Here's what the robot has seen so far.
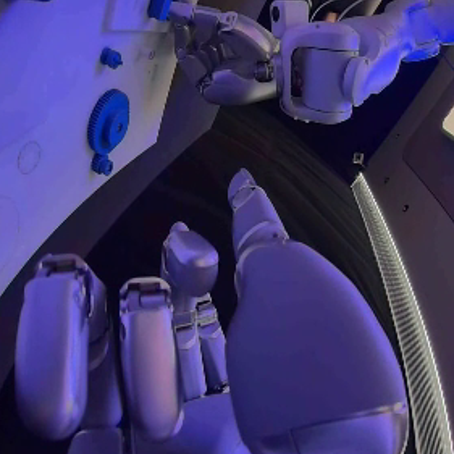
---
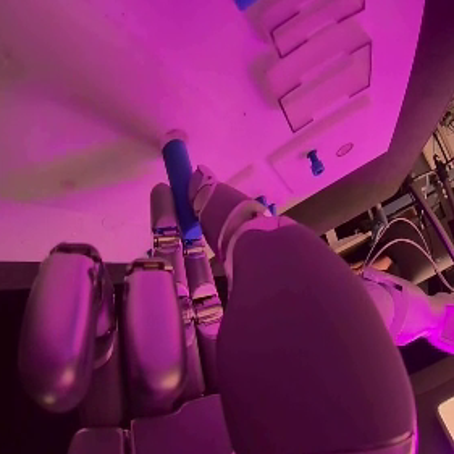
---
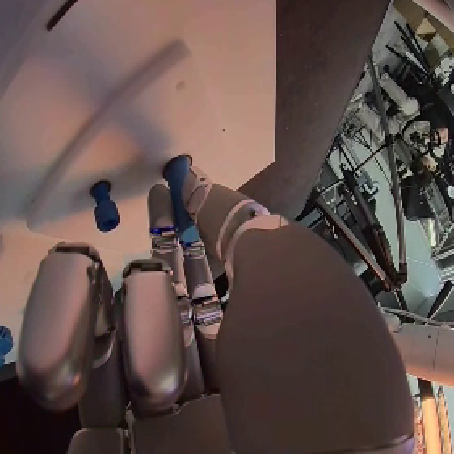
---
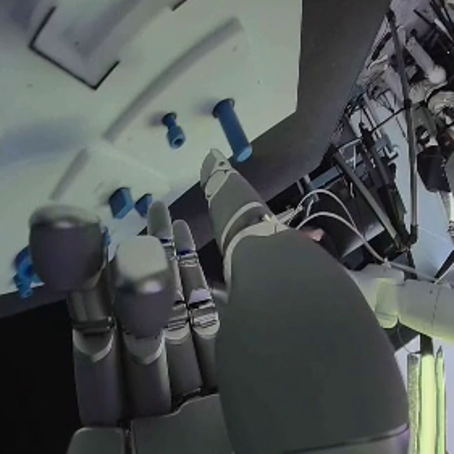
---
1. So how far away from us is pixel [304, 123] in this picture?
0.33 m
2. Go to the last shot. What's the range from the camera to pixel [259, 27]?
0.13 m
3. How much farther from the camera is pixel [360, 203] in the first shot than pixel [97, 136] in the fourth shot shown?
2.41 m
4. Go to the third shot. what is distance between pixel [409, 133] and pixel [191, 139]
2.99 m
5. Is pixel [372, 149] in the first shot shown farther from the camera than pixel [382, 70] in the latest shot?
yes
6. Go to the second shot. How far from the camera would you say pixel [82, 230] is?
0.19 m
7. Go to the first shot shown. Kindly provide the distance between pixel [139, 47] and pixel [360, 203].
3.00 m
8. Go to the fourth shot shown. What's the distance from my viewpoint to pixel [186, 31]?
0.11 m
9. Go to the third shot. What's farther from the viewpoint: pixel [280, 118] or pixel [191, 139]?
pixel [280, 118]
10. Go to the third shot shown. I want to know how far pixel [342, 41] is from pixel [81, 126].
0.18 m
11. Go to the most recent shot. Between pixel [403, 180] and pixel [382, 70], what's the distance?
1.14 m
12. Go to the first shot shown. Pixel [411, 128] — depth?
2.04 m
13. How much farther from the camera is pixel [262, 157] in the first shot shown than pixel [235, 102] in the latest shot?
1.31 m
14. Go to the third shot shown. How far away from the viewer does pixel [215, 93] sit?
0.12 m
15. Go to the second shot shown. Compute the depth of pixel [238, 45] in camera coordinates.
0.11 m
